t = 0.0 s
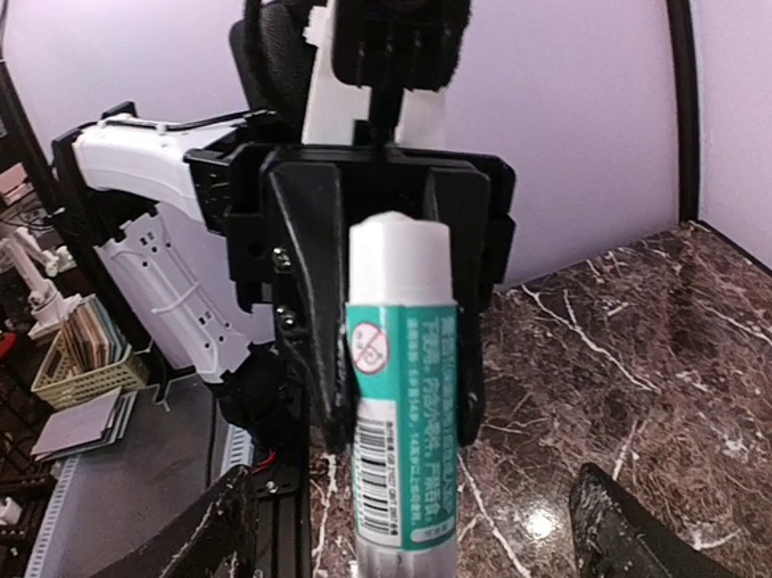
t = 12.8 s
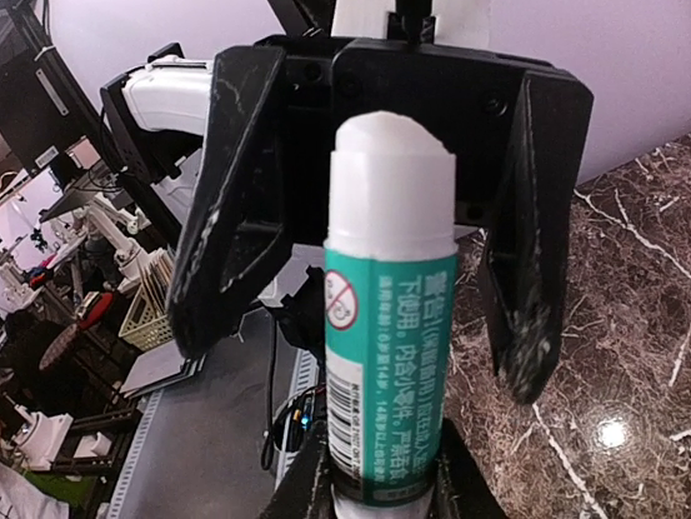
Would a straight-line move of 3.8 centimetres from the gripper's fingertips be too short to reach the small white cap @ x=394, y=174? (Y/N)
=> Y
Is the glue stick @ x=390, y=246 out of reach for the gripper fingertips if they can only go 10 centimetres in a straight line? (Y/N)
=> N
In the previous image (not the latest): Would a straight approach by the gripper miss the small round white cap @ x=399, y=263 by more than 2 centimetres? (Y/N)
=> Y
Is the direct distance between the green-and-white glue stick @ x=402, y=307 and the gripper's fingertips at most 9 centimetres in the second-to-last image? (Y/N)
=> Y
